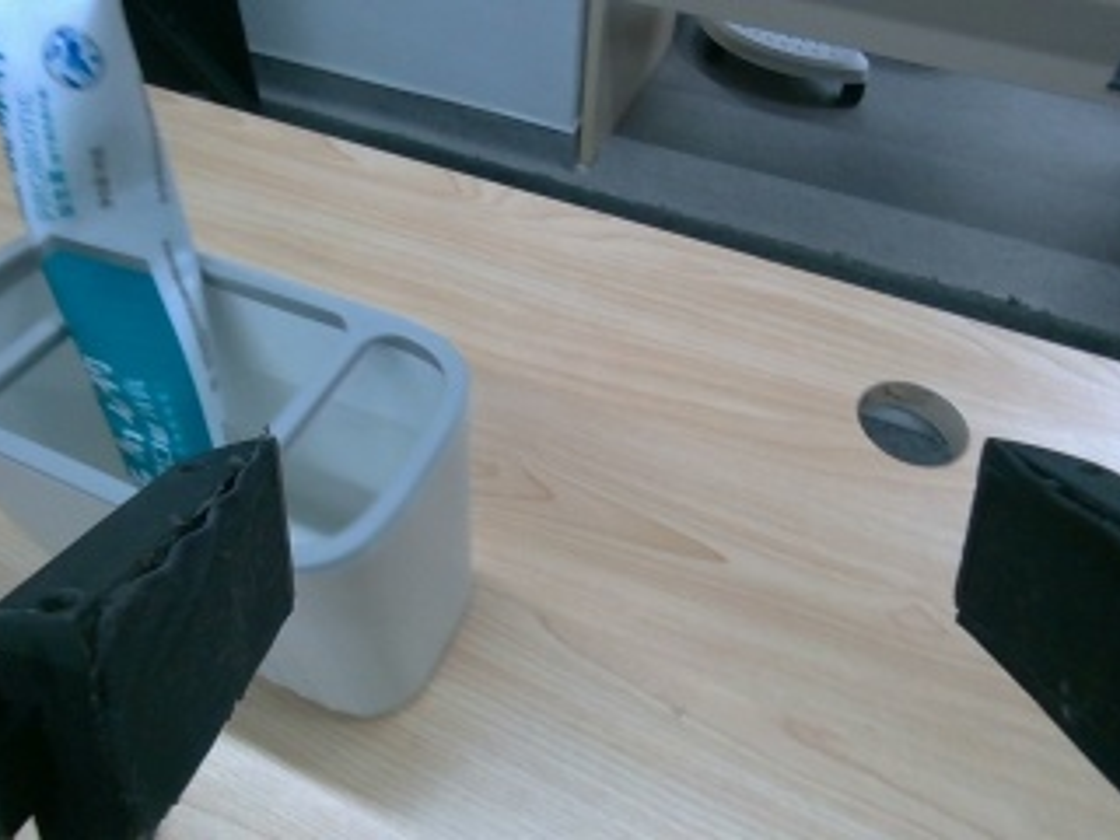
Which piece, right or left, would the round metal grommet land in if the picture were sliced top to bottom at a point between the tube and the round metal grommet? Right
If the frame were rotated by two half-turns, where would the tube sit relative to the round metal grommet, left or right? Left
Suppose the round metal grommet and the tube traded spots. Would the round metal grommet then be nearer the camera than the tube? Yes
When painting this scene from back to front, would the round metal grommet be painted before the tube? Yes
